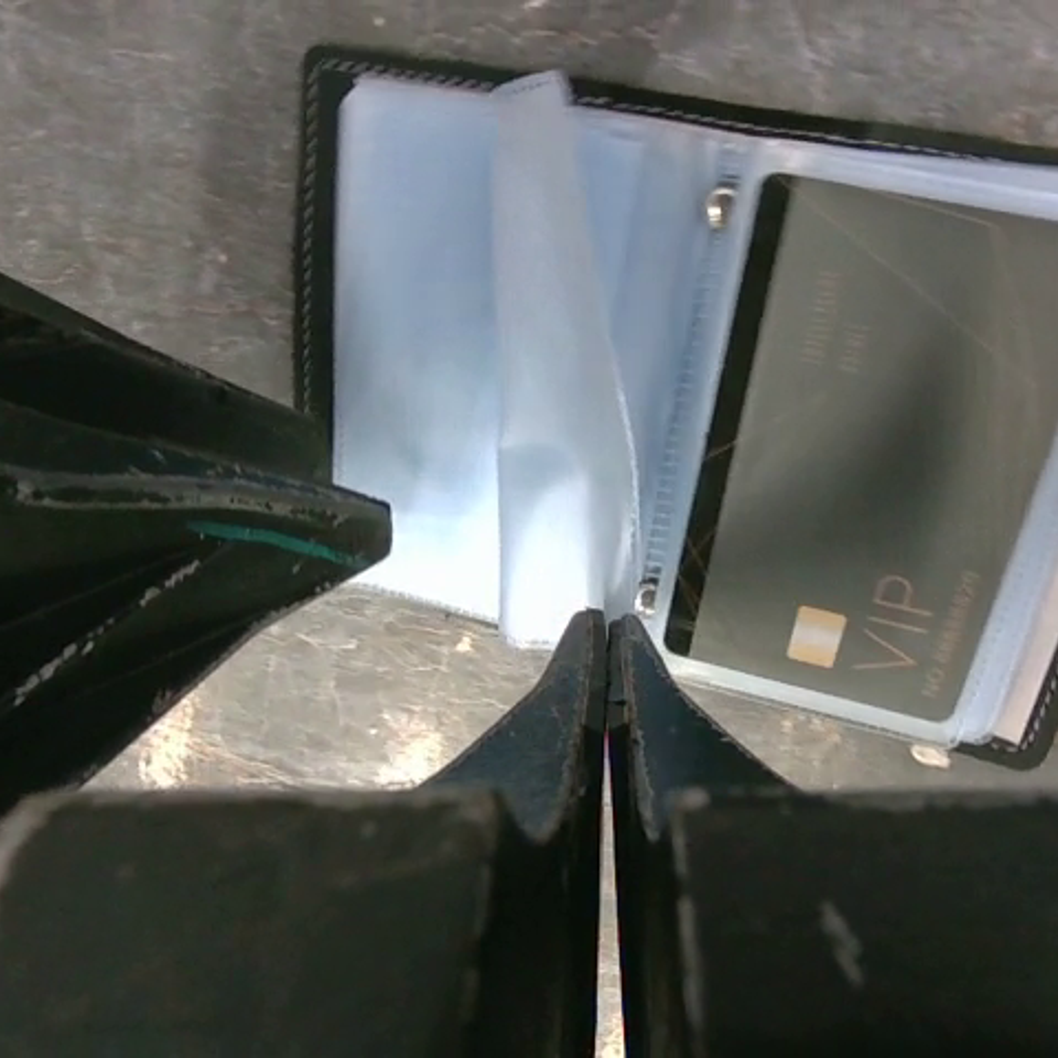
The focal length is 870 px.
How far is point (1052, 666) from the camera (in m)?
0.150
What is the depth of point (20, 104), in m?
0.177
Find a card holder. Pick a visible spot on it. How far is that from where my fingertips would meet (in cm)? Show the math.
Where the fingertips would meet: at (605, 634), depth ≈ 14.9 cm
Card holder: at (530, 296), depth ≈ 14.7 cm
Forward = object depth - fingertip depth = 14.7 - 14.9 = -0.2 cm
Right of the fingertips ≈ -1.3 cm
Down from the fingertips ≈ -5.8 cm
Straight-line distance = sqrt(forward^2 + right^2 + down^2) = sqrt((-0.2)^2 + (-1.3)^2 + (-5.8)^2) = 5.9 cm
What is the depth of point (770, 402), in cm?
14.6
